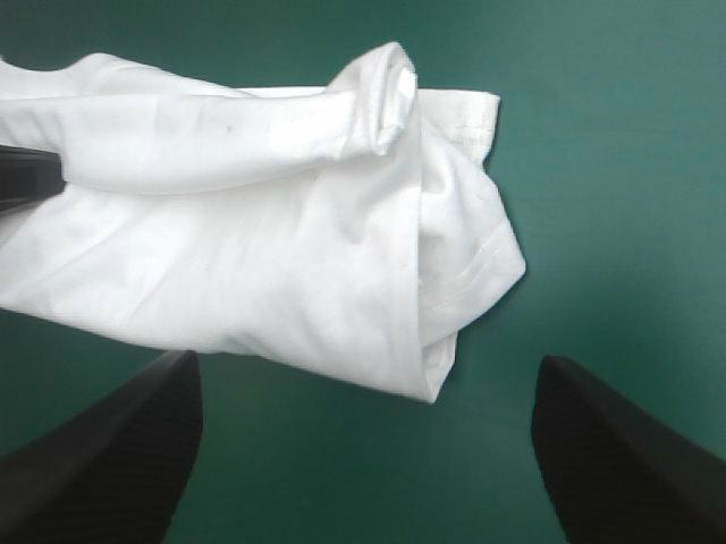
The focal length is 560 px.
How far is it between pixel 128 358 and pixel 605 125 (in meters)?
0.27

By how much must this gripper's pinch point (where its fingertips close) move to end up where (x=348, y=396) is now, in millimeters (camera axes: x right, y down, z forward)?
(-7, 37, 135)

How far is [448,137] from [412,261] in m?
0.06

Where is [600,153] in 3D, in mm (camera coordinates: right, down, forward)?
(96, -37, 227)

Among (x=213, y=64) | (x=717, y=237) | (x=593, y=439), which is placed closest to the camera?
(x=593, y=439)

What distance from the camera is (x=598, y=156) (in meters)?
0.23

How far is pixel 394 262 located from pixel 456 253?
0.03 meters

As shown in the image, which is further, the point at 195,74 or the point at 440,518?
the point at 195,74

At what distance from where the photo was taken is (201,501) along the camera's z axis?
0.28m

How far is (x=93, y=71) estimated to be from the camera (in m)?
0.33

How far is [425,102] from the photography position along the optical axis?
0.25 metres

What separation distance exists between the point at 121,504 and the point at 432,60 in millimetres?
224

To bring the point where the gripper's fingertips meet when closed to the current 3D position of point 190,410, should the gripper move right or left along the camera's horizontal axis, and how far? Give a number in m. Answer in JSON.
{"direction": "left", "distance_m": 0.036}

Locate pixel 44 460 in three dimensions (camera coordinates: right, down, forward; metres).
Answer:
(-0.043, 0.029, 0.077)

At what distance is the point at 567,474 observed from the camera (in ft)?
0.34

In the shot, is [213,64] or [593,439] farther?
[213,64]

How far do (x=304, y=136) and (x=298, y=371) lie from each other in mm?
113

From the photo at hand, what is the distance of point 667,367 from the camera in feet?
0.68

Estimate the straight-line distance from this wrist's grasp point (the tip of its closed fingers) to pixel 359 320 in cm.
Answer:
9.8

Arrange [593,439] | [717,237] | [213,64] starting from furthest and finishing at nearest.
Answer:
[213,64] > [717,237] > [593,439]

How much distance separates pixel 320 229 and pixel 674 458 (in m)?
0.17

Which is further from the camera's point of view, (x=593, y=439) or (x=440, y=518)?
(x=440, y=518)

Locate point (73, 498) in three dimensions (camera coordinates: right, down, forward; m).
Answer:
(-0.037, 0.032, 0.072)

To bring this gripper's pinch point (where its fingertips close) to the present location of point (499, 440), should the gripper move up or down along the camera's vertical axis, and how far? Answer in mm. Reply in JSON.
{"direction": "down", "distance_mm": 47}

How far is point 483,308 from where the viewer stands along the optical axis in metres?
0.23

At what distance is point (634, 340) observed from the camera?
0.21 m

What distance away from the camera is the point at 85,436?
83 millimetres
